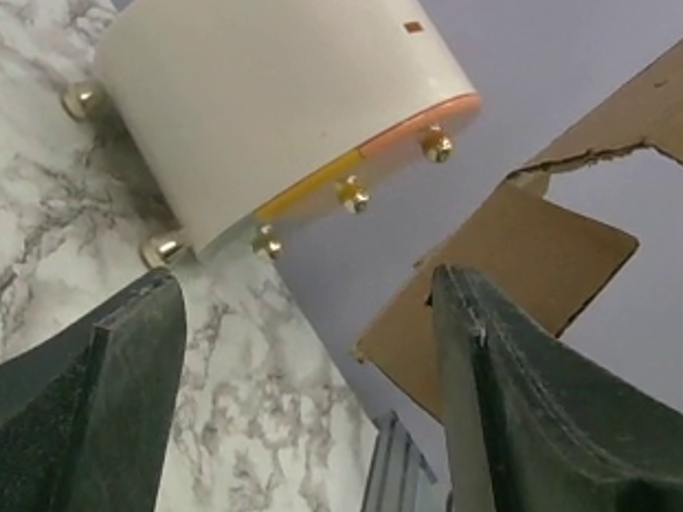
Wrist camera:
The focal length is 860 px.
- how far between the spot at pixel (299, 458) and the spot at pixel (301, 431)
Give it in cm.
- 3.2 cm
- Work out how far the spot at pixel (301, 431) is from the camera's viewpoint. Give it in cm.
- 70.8 cm
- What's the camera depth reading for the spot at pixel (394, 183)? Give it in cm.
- 84.9 cm
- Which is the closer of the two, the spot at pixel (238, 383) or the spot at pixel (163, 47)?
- the spot at pixel (163, 47)
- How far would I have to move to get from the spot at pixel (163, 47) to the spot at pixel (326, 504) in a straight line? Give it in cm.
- 36.6 cm
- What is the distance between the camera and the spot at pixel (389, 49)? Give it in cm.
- 55.4 cm
